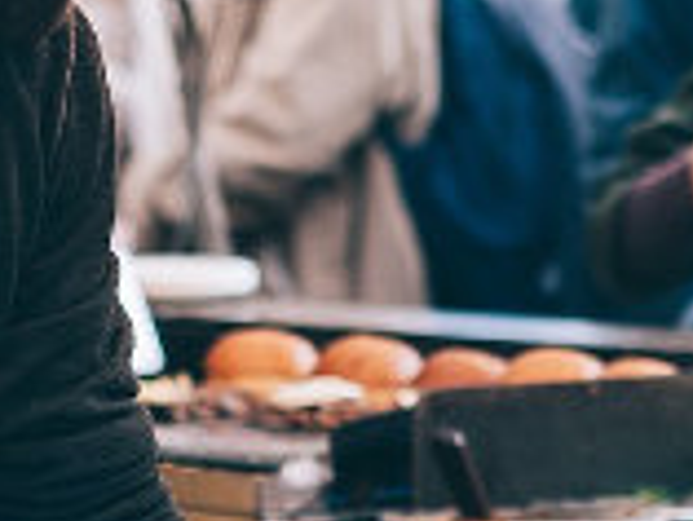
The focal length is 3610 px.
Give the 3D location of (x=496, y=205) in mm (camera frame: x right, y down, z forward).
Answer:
(264, -97, 6334)

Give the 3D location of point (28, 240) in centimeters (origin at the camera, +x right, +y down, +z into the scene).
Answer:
(-23, -1, 264)

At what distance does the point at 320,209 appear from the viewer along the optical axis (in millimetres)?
6273

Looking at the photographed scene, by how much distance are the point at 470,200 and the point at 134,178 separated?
59 centimetres

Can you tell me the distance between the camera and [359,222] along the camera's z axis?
6276 millimetres

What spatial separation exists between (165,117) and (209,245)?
1.21ft

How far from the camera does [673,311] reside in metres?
6.33

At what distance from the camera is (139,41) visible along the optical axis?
624 centimetres

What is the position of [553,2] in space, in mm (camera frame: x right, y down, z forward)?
(386, -480, 6696)

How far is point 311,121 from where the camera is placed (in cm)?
614

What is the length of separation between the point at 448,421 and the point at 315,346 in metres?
0.94

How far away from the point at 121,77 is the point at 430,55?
1.76ft

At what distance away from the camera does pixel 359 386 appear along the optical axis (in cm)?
401

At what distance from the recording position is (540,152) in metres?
6.40

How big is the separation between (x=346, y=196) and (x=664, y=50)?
2.22 feet

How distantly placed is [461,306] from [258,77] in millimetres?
622

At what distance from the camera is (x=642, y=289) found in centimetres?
513

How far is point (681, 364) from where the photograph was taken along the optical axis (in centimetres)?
399
